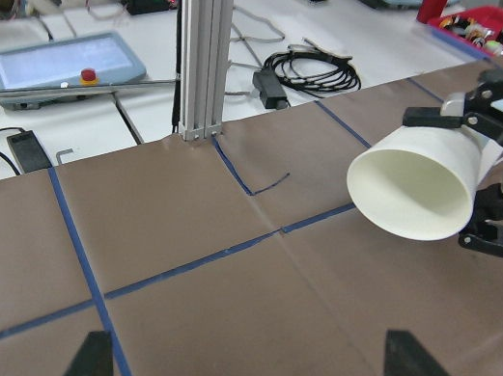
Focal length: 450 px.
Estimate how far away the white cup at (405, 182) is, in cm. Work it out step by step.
Actual size: about 13.8 cm
Edges: (346, 181), (477, 185)
Size in pixels = sqrt((477 - 346)^2 + (185 - 181)^2) = 131 px
Depth = focal length * actual size / size in pixels = 450 * 13.8 / 131 = 47.4 cm
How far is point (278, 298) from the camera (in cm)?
52.7
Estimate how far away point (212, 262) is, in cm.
55.6
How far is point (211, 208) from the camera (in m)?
0.62
